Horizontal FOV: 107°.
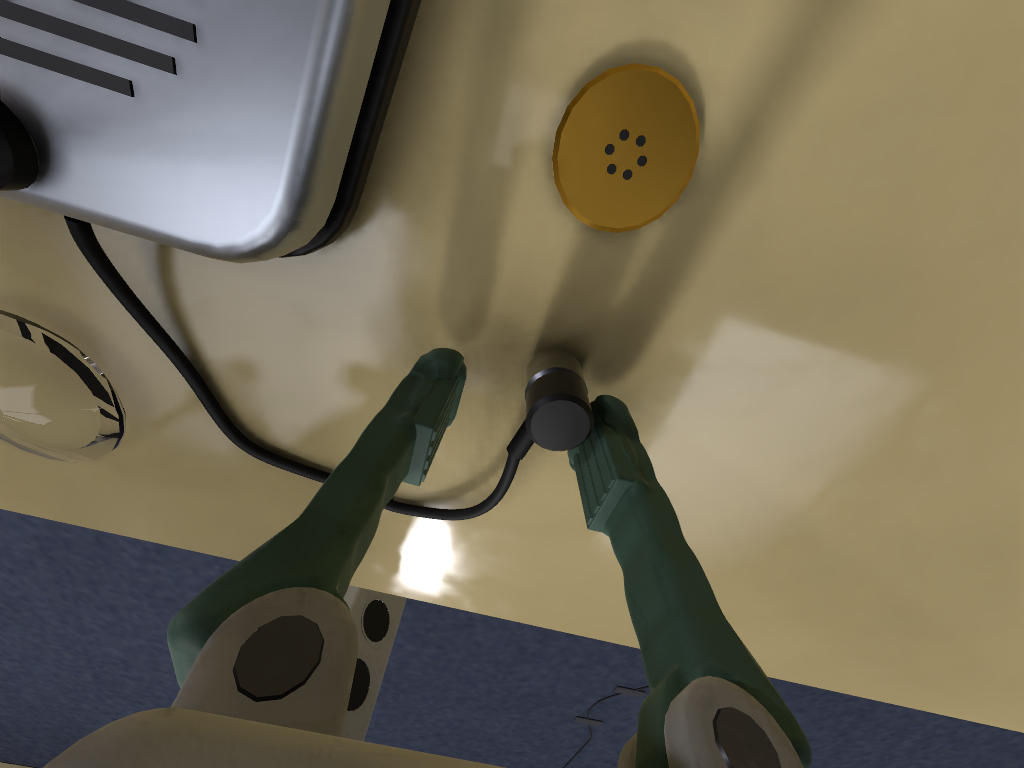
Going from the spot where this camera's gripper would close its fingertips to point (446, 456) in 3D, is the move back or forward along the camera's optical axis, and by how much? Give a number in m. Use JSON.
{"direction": "forward", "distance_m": 0.036}

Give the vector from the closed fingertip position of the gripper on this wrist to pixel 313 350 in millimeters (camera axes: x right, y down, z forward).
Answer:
(-81, -22, 14)

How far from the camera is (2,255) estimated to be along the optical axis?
0.450 ft

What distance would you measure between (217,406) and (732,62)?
215 mm

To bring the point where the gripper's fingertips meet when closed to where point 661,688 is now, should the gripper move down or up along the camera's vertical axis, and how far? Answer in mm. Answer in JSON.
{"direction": "down", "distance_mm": 43}

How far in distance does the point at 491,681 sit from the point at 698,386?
2.131 m

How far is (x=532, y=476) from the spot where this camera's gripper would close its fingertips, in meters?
0.052

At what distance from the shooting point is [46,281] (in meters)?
0.141

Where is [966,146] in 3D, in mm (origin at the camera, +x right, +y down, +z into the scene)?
(131, -68, 109)

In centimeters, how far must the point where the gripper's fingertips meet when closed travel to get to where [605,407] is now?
3.0

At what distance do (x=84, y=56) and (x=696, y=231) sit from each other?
0.160 metres

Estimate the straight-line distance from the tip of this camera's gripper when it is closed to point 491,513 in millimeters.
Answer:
76

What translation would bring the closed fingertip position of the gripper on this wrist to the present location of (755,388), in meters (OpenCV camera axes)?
(0.092, -0.007, 0.013)

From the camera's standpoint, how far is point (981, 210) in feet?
0.381

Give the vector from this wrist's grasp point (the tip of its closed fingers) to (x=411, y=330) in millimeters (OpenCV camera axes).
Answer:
(-41, -29, 8)

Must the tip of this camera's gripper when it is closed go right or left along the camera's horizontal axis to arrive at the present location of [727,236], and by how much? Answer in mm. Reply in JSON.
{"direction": "right", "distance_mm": 67}

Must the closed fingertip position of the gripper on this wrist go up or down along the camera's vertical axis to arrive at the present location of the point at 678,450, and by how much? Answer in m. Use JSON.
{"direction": "down", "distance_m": 0.020}

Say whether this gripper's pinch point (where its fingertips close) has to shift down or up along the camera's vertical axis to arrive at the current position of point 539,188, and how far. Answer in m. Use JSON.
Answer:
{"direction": "up", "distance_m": 0.071}

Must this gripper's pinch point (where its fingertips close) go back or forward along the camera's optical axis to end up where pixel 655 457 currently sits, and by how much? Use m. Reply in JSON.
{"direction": "forward", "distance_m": 0.031}

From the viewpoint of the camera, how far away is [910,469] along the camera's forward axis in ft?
0.535
